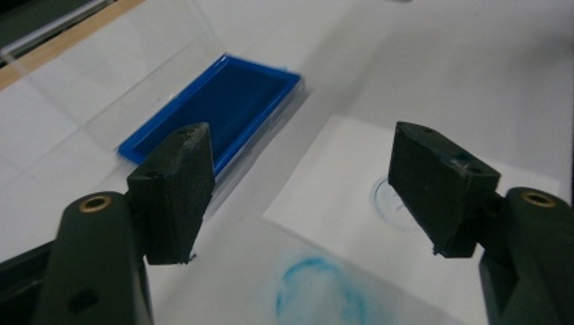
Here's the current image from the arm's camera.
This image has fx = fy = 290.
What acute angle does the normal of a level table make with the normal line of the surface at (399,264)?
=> About 0 degrees.
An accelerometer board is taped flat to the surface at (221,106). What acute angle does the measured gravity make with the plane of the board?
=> About 89 degrees.
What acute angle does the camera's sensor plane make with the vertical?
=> About 52 degrees.
